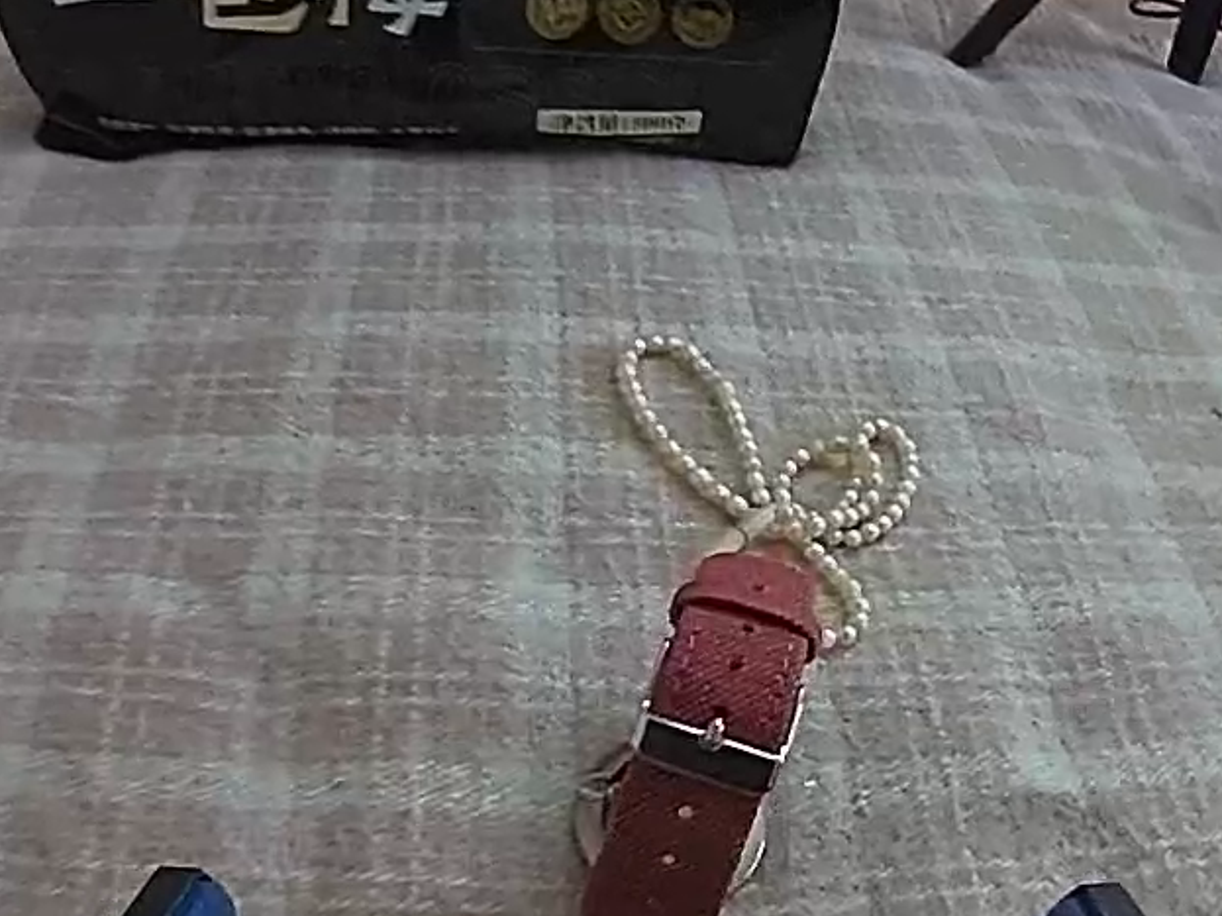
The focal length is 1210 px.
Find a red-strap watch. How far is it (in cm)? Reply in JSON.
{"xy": [722, 709], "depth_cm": 15.6}
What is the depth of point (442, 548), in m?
0.235
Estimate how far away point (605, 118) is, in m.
0.324
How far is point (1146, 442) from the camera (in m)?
0.280
